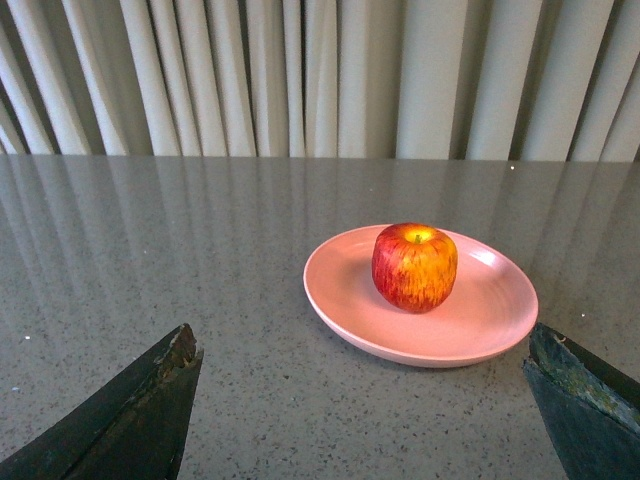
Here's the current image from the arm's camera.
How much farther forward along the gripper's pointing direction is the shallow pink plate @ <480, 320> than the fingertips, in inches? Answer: 7.0 in
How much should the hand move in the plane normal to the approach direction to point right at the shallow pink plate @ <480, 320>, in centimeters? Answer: right: 12.5 cm, then down: 14.9 cm
